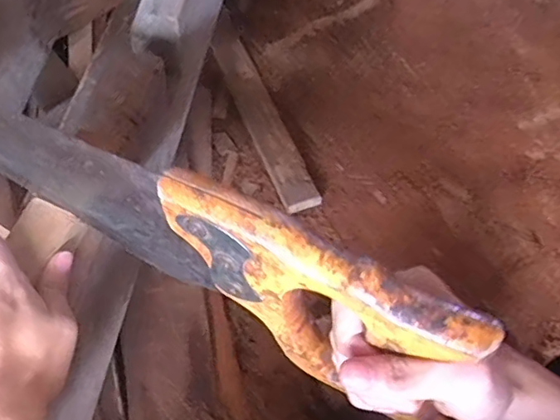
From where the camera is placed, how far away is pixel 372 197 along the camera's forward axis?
942 millimetres

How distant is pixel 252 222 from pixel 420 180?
2.465 feet

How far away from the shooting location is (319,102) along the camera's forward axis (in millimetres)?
1051

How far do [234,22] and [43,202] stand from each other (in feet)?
2.677

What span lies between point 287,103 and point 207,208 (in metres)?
0.769

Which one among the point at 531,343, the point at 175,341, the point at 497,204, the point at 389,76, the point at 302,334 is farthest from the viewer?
the point at 389,76

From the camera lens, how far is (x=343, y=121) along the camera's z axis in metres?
1.040

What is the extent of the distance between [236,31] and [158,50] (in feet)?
1.816

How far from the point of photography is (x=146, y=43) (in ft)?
1.817

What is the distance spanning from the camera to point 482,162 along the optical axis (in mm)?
1004

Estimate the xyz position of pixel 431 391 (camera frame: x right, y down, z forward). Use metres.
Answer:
(0.069, 0.084, 0.264)

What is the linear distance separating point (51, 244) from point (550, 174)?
0.892 meters

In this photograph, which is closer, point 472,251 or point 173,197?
point 173,197

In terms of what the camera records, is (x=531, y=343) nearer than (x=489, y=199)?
Yes

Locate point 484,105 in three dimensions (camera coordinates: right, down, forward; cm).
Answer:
(37.0, -19.1, 109.8)

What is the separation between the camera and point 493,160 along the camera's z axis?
39.64 inches

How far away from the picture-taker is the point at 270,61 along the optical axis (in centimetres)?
107.2

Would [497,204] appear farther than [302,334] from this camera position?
Yes

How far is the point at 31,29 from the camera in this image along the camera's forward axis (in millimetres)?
642

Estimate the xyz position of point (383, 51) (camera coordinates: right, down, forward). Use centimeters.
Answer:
(19.8, -31.1, 115.0)

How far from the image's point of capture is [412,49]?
1.173m

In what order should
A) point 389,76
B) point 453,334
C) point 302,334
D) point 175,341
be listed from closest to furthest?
point 453,334, point 302,334, point 175,341, point 389,76

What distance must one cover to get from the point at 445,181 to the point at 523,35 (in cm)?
44.2
